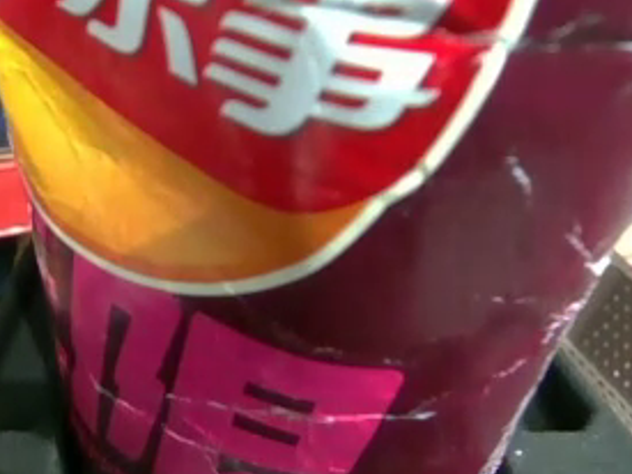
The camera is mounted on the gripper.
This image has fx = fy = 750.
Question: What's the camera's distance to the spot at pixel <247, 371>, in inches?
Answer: approx. 2.7 in

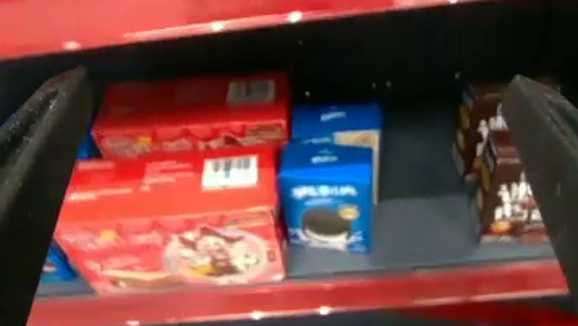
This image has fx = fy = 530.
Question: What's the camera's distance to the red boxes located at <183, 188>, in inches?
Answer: approx. 26.1 in

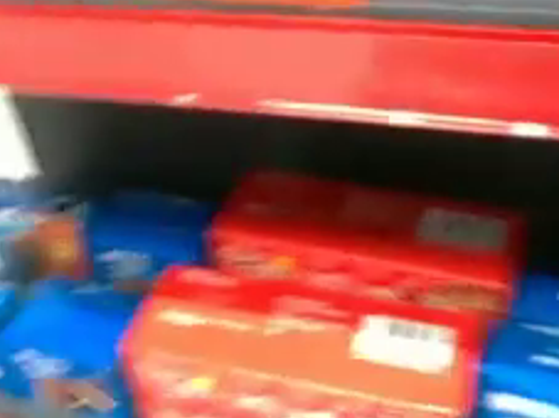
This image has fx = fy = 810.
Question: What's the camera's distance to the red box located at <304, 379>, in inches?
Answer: approx. 25.4 in

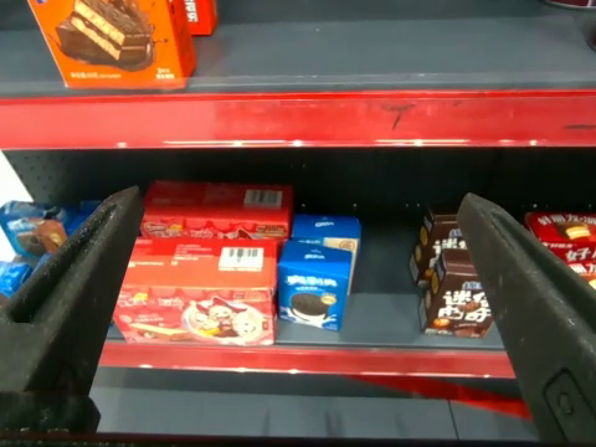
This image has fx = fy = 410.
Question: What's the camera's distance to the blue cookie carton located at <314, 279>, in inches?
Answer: approx. 25.8 in

